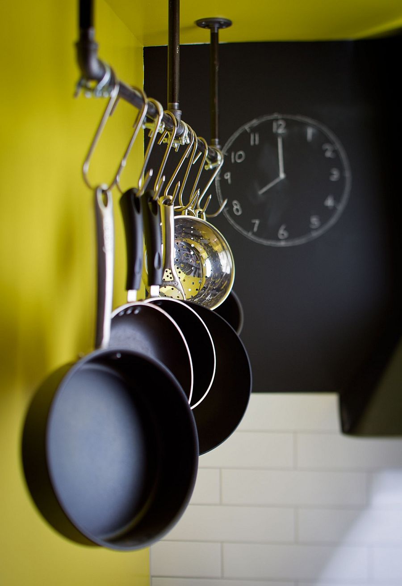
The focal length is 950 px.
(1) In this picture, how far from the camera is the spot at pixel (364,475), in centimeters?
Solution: The spot at pixel (364,475) sits about 243.9 centimeters away.
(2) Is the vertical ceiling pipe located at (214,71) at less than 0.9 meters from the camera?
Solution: No
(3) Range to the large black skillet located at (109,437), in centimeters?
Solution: Its depth is about 144.2 centimeters.
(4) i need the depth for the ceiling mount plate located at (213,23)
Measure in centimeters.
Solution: About 209.4 centimeters.
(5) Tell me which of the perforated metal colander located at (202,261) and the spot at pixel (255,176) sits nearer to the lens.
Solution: Pretty sure it's the perforated metal colander located at (202,261).
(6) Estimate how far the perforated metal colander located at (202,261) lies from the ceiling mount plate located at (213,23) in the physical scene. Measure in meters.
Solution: Looks like 0.560 meters.
